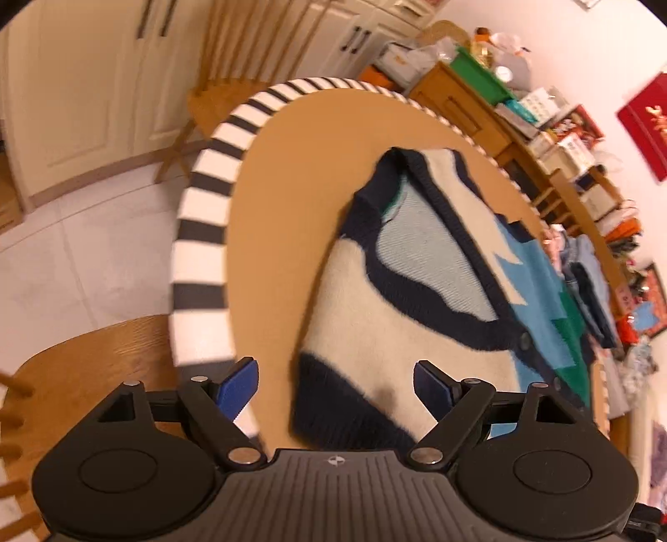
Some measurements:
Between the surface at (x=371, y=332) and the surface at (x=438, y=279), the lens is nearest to the surface at (x=371, y=332).
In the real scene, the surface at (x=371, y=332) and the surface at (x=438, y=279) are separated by 10.4 cm, point to point.
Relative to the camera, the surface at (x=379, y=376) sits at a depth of 18.8 cm.
